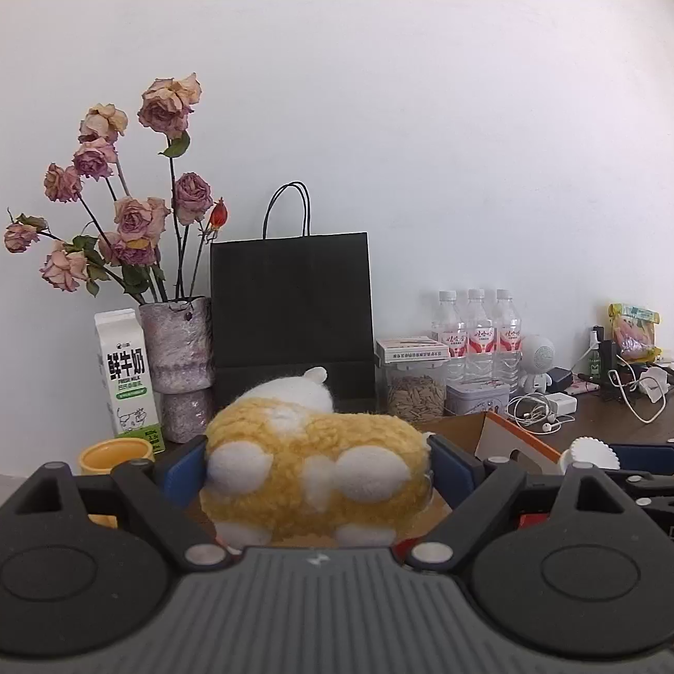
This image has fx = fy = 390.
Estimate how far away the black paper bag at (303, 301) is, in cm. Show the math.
Actual size: about 24.7 cm
Edges: (212, 304), (370, 299)
Size in pixels = sqrt((370 - 212)^2 + (304 - 299)^2) = 158 px
Depth = focal length * actual size / size in pixels = 390 * 24.7 / 158 = 61.0 cm
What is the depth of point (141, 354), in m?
0.553
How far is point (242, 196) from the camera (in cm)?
67.1
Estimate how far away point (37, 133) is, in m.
0.612
